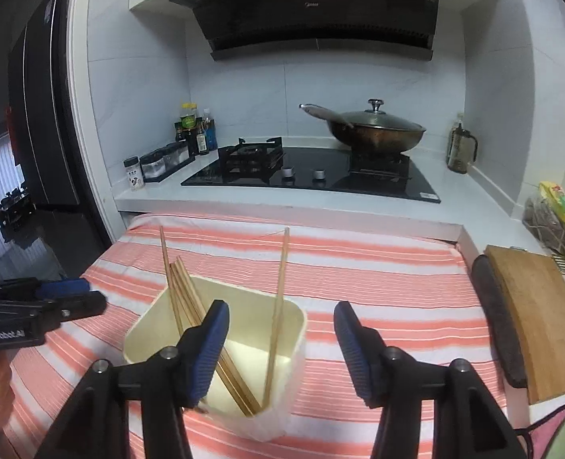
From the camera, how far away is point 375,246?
1.606 feet

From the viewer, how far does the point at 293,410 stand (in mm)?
235

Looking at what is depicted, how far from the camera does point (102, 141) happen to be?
2.012ft

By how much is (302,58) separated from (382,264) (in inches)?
34.81

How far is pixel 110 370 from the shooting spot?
59mm

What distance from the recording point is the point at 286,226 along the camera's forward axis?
21.56 inches

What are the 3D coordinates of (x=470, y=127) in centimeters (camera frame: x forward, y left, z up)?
(71.6, -76.2, 42.4)

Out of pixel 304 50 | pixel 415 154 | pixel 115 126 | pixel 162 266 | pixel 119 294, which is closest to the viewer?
pixel 119 294

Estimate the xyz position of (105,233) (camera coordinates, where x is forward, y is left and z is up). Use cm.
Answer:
(72.0, 63.7, -0.6)

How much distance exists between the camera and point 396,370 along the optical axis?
0.07m

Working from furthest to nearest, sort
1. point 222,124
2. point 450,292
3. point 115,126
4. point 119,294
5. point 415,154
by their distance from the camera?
point 222,124 > point 415,154 > point 115,126 > point 119,294 > point 450,292

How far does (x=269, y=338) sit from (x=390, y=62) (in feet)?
3.44

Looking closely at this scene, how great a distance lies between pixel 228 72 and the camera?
94.1 cm

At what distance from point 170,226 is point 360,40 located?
3.009 feet

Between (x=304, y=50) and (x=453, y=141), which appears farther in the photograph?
(x=304, y=50)

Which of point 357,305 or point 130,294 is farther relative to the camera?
point 130,294

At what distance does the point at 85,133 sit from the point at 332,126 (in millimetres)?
771

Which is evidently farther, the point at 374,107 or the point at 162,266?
the point at 374,107

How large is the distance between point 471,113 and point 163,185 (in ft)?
3.95

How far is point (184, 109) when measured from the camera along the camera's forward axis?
3.264 feet

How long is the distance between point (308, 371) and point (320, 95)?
3.259 ft

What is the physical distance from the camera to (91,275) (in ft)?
1.50

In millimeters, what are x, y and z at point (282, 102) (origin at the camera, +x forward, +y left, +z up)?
(974, 0, 557)
